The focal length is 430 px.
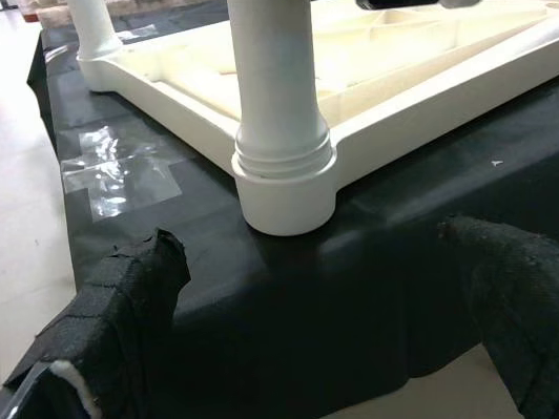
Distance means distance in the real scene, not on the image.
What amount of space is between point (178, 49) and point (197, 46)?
0.020 m

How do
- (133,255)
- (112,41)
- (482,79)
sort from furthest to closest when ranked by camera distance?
(112,41)
(482,79)
(133,255)

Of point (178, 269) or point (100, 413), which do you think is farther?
point (178, 269)

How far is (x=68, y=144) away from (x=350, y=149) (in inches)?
9.02

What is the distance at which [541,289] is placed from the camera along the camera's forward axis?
0.070 metres

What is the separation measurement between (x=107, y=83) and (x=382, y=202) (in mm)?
325

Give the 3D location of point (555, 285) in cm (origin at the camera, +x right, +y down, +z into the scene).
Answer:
(4.5, 1.2, 6.8)

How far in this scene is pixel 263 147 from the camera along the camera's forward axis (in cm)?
18.2

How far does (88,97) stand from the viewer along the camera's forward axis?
1.365 ft

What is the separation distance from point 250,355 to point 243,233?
58 mm

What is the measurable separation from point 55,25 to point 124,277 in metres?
1.164

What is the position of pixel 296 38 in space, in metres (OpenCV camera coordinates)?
(0.006, -0.064, 0.157)

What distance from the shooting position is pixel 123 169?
27.8 centimetres

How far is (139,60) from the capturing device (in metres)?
0.425

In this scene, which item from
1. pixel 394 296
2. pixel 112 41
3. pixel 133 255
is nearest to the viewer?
pixel 133 255

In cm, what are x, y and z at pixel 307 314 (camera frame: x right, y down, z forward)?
(1.2, 4.4, 18.1)

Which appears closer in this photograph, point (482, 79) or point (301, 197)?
point (301, 197)

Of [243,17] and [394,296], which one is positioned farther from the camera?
[394,296]

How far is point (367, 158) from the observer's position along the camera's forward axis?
22.0 centimetres

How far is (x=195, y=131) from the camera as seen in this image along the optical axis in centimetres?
27.4

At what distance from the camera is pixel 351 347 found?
197 millimetres

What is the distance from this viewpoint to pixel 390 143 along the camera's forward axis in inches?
8.93

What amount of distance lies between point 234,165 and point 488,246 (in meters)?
0.131
